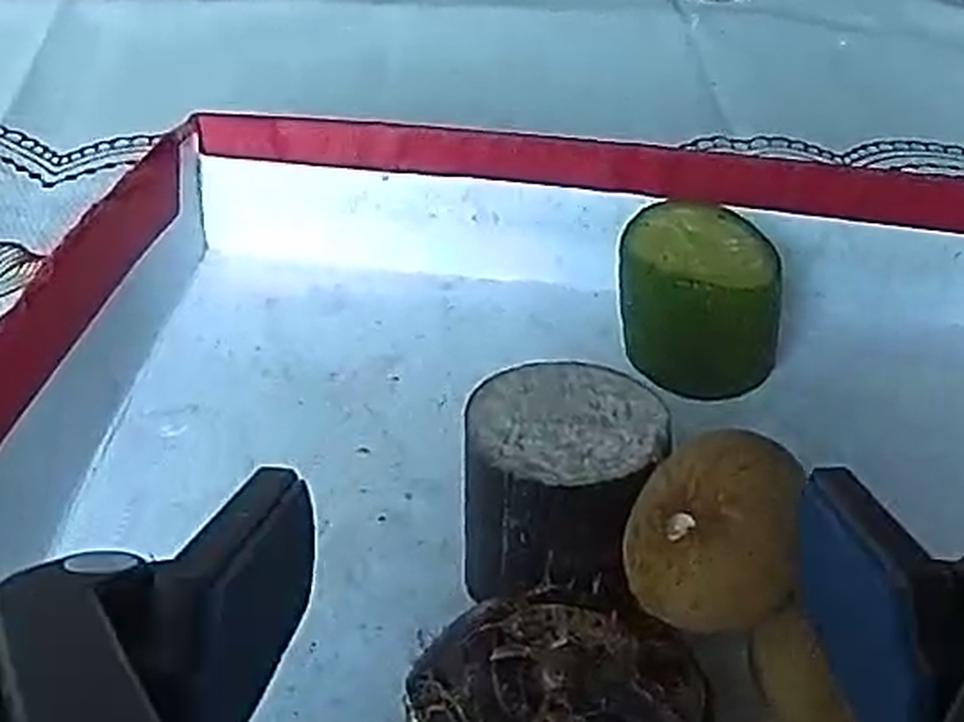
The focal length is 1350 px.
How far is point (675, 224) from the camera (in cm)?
27.2
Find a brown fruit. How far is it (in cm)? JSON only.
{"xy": [712, 522], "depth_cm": 18.5}
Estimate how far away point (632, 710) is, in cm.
17.3
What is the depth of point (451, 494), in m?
0.242
